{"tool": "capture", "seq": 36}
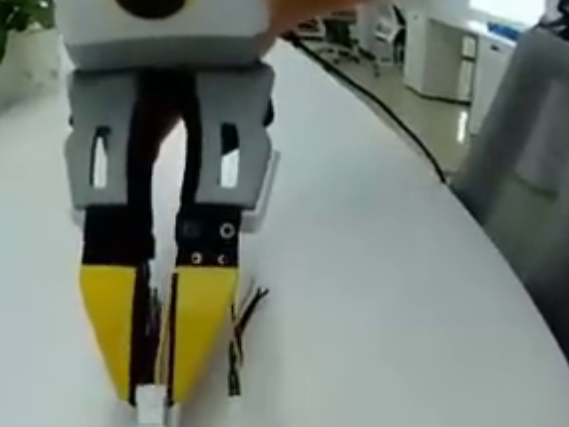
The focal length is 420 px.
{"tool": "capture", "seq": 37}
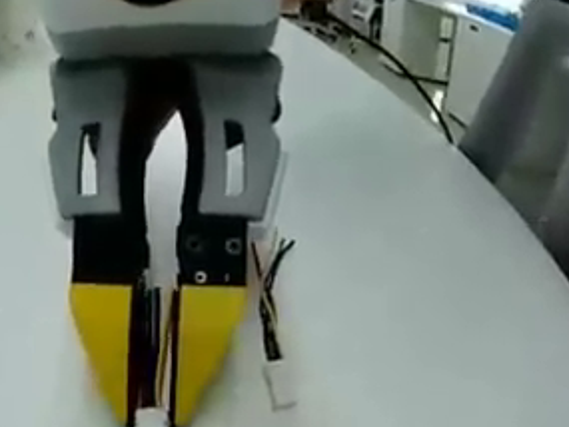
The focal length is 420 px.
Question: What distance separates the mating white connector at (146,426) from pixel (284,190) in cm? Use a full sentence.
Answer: The estimated distance from pixel (284,190) to the mating white connector at (146,426) is 16.7 cm.

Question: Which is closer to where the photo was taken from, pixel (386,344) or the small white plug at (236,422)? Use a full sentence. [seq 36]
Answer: In the comparison between pixel (386,344) and the small white plug at (236,422), the closer to the camera is the small white plug at (236,422).

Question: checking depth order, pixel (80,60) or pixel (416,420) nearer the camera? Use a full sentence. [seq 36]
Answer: Comparing pixel (80,60) and pixel (416,420), the smaller distance from the camera belongs to pixel (80,60).

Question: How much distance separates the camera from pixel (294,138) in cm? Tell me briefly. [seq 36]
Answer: The range from the camera to pixel (294,138) is 44.0 cm.

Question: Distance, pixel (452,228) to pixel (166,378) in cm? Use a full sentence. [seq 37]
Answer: A straight line from pixel (452,228) to pixel (166,378) would be 19.0 cm long.

